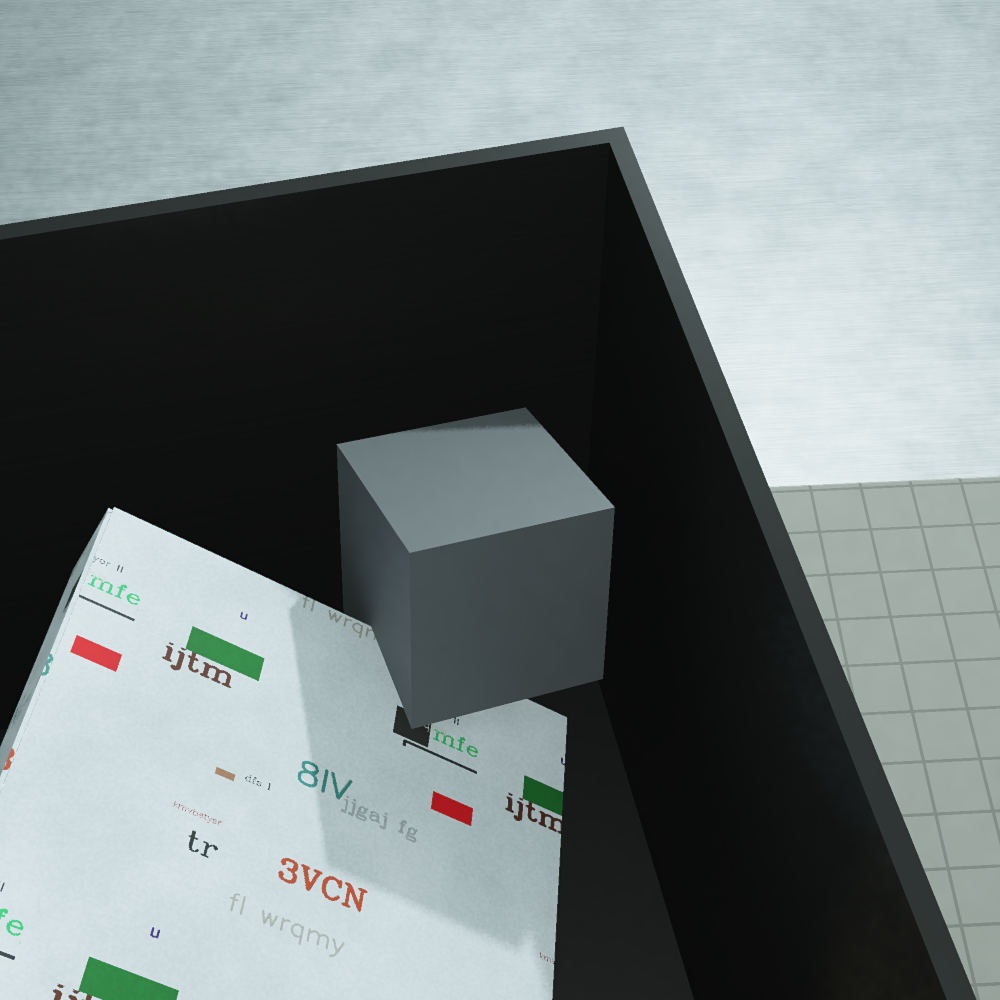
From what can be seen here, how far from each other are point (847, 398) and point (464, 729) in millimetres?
1132

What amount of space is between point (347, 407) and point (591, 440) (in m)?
0.079

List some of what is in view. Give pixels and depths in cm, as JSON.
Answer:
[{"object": "block", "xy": [475, 562], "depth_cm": 34.4}]

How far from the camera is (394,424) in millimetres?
461

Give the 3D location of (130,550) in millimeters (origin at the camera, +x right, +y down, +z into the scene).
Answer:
(-80, 11, 352)

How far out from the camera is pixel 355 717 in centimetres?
35.4

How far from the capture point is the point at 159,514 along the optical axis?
469 millimetres

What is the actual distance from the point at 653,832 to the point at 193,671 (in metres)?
0.210

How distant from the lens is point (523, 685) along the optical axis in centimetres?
36.8

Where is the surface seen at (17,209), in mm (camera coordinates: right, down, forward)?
(-475, -286, 1593)

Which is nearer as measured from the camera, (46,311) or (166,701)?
(166,701)

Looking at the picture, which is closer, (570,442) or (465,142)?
(570,442)

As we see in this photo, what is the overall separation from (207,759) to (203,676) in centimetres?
2.1

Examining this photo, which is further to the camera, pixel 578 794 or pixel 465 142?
pixel 465 142

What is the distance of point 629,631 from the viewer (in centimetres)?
48.2

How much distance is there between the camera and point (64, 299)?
0.394m

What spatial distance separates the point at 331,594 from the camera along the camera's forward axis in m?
0.523

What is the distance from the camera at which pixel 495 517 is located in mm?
347
